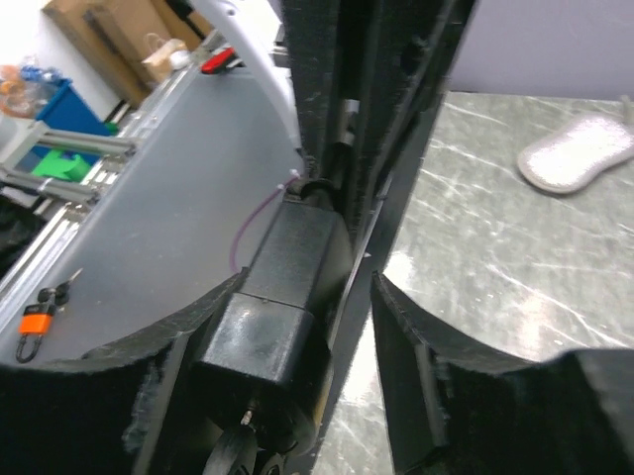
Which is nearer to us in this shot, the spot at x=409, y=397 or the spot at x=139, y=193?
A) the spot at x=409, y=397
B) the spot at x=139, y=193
A) the spot at x=409, y=397
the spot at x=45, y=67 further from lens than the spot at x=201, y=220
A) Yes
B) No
A) Yes
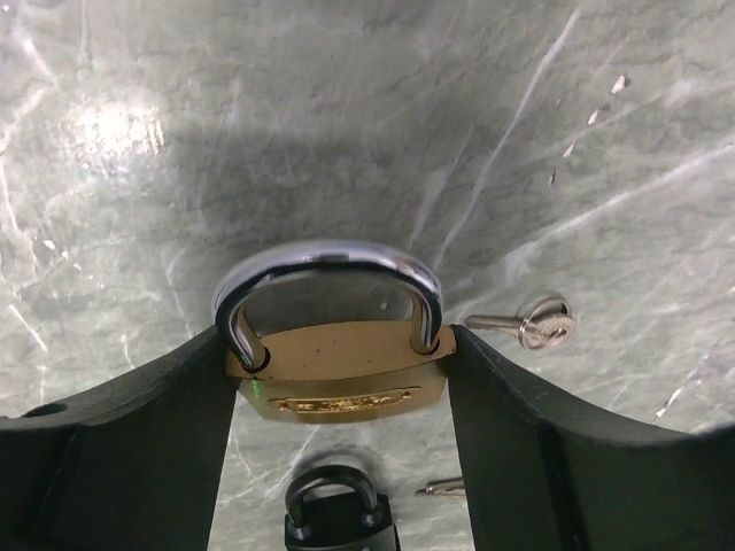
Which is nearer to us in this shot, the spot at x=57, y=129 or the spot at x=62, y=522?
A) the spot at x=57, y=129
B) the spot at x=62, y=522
B) the spot at x=62, y=522
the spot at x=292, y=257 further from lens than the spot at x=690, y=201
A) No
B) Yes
A) No
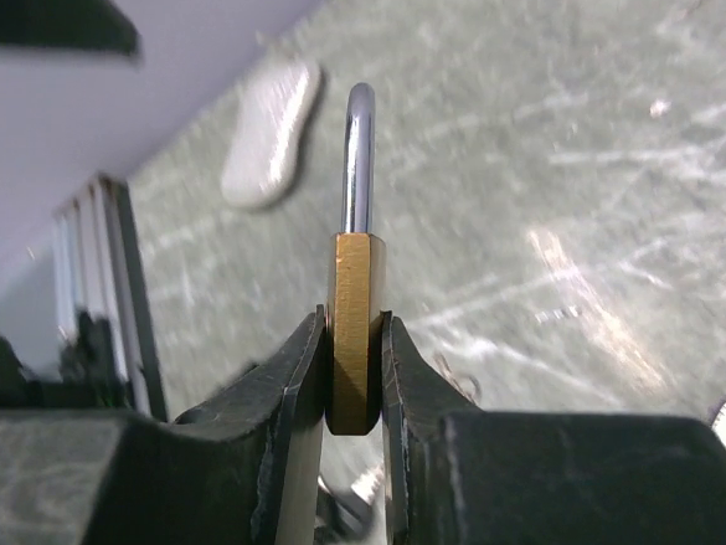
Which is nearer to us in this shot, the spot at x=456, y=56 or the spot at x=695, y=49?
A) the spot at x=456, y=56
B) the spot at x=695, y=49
B) the spot at x=695, y=49
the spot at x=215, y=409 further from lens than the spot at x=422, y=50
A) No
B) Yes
A) No
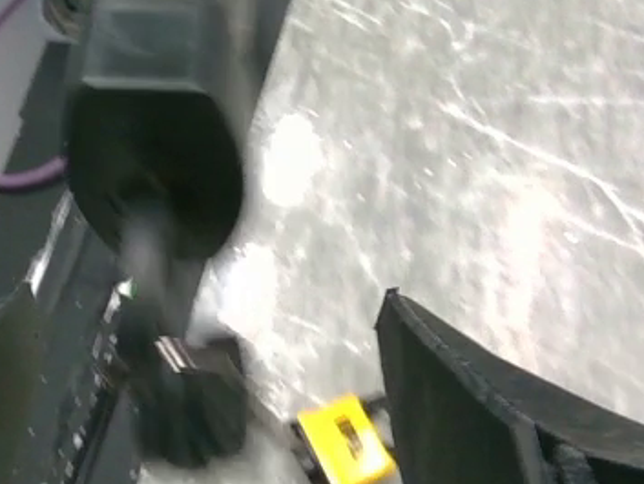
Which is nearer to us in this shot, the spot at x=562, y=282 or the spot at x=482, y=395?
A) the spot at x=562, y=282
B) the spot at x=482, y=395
B) the spot at x=482, y=395
